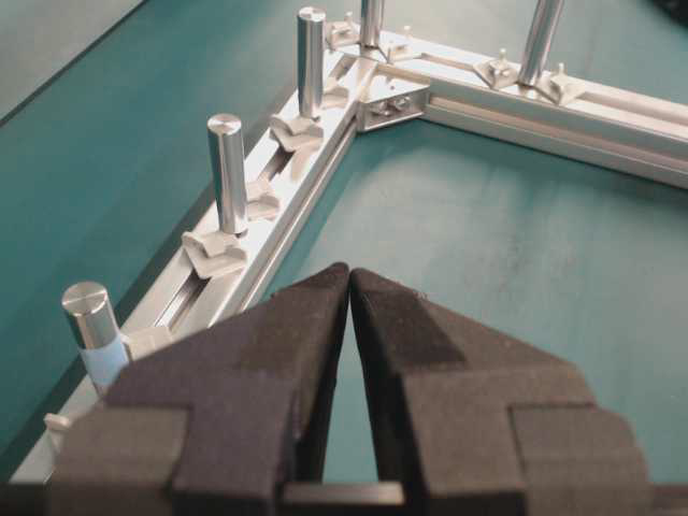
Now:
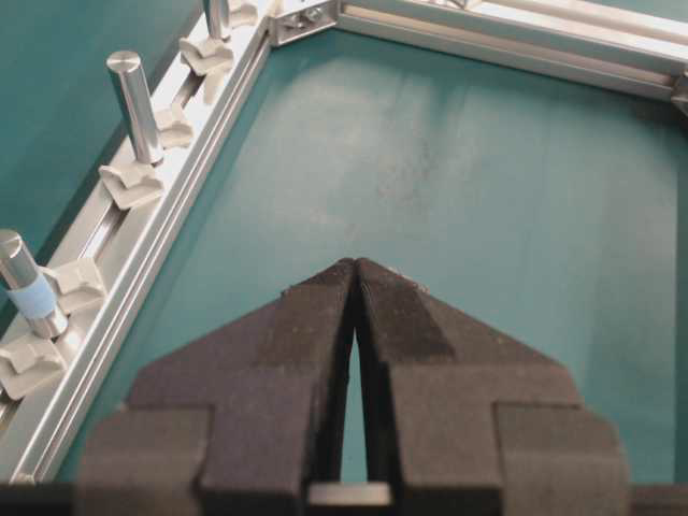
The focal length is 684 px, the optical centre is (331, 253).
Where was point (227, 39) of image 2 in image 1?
[317, 118]
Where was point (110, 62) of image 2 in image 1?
[210, 124]
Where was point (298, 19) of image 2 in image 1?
[385, 107]
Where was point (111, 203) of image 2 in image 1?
[190, 272]
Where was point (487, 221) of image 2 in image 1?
[584, 322]
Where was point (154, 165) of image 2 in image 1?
[238, 235]
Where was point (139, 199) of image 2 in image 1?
[220, 269]
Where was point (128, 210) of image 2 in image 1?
[208, 280]
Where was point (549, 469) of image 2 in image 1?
on the gripper
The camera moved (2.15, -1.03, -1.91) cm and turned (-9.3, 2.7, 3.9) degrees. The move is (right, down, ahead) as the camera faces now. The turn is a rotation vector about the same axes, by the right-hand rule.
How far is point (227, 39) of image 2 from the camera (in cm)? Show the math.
In image 1: (317, 118)
Lens distortion: small
Corrected for the turn = (317, 118) rotated by (9.3, -2.7, -3.9) degrees = (270, 0)
Shift in x = 270 - 227 = 43 px
Pixels from centre = 270 - 331 = -61 px
Depth = (focal length × move right - pixels from centre × move ahead) / shift = (684 × 2.15 - (-61) × (-1.91)) / 43 = (1470.6 - 116.51) / 43 = 1354.09 / 43 = 31.5 cm
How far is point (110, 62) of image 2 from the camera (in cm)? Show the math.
In image 1: (210, 124)
Lens distortion: small
Corrected for the turn = (210, 124) rotated by (9.3, -2.7, -3.9) degrees = (157, 13)
Shift in y = 13 - 62 = -49 px
Pixels from centre = 13 - 253 = -240 px
Depth = (focal length × move down - pixels from centre × move ahead) / shift = (684 × (-1.03) - (-240) × (-1.91)) / (-49) = (-704.52 - 458.4) / (-49) = -1162.92 / (-49) = 23.7 cm
